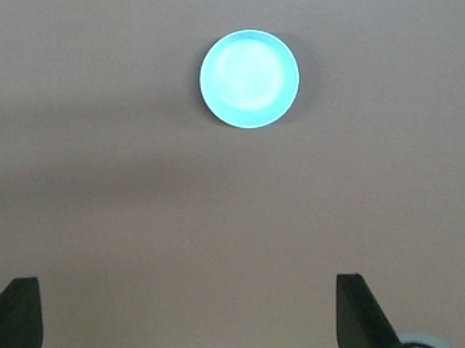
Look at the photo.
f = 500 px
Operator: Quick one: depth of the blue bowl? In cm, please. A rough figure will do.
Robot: From the lens, the blue bowl is about 64 cm away.
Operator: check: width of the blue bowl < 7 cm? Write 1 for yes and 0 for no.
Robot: 0
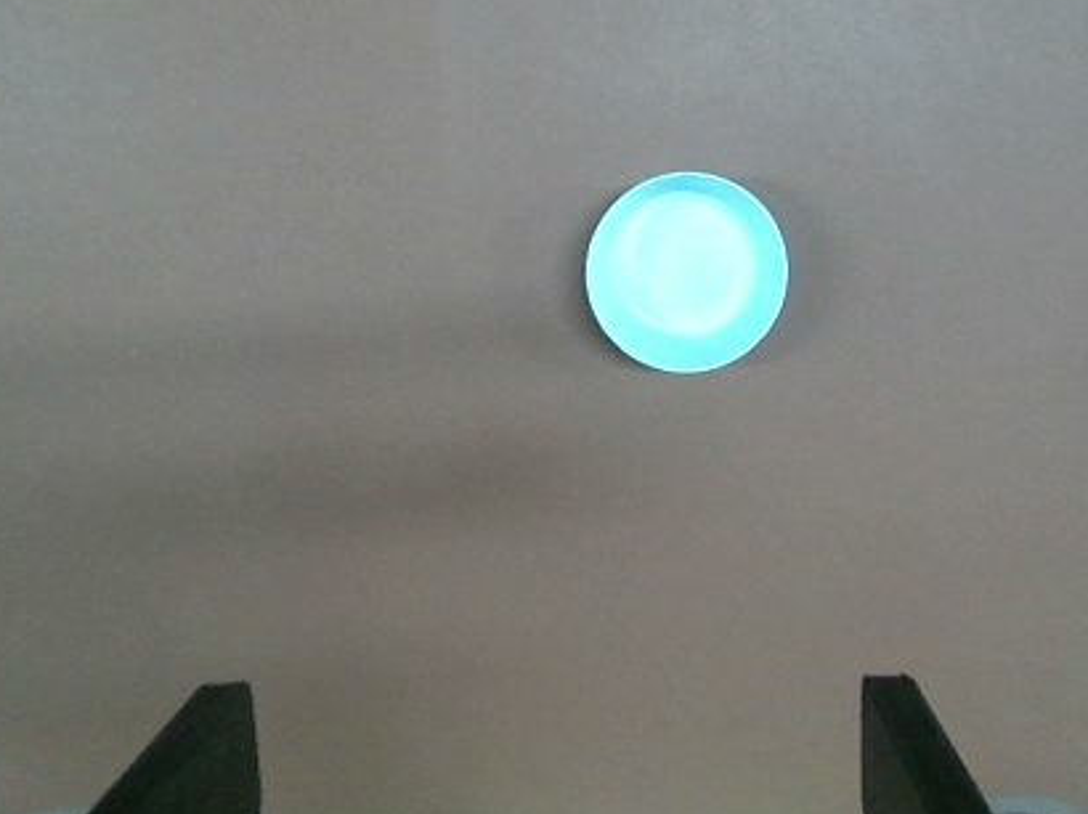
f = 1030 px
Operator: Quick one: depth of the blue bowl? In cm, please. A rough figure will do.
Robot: From the lens, the blue bowl is about 63 cm away.
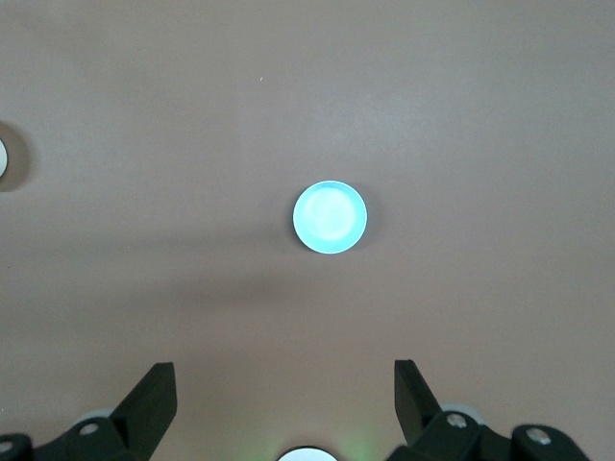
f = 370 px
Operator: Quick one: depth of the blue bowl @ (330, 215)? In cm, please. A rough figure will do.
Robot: From the lens, the blue bowl @ (330, 215) is about 63 cm away.
